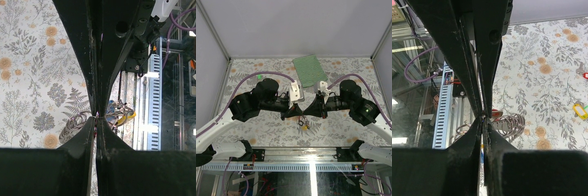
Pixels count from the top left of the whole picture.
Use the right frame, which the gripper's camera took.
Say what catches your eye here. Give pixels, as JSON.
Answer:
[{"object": "red tag", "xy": [496, 113]}, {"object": "keyring", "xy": [510, 125]}]

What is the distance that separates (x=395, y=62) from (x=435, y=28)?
2.255 ft

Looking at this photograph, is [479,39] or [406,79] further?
[406,79]

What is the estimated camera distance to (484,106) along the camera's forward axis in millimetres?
144

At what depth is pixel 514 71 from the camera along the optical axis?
0.572 m

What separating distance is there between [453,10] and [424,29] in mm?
759

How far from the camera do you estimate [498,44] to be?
0.108 m

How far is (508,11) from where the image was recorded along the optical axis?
124 mm

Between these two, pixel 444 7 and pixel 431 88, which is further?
pixel 431 88

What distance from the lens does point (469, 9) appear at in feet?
0.297

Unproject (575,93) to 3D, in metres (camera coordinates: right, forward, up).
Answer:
(0.262, 0.508, 0.015)

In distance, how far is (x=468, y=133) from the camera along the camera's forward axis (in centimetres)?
10.0

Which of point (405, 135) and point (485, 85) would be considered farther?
point (405, 135)

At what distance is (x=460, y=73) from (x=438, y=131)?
417 millimetres

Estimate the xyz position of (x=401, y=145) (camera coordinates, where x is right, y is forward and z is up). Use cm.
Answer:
(-27.0, 48.3, -14.4)

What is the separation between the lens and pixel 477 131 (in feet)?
0.345

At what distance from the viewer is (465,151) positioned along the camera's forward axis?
72mm

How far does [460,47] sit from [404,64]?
0.651 meters
